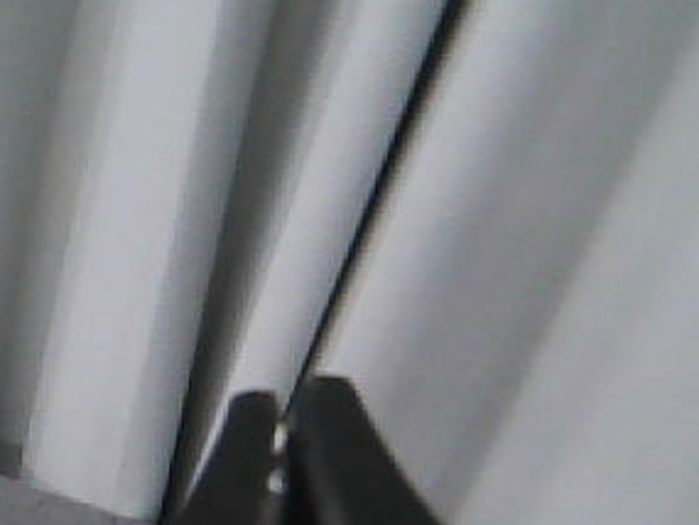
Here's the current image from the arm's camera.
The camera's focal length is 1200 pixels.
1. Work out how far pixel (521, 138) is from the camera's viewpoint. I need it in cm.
Roughly 59.4 cm.
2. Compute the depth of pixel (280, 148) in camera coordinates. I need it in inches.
Roughly 24.8 in.
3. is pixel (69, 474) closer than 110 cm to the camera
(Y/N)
Y.
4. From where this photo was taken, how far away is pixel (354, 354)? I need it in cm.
Roughly 66.0 cm.
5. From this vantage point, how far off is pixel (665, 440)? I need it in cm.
Roughly 67.0 cm.
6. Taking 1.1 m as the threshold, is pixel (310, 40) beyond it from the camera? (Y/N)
N.
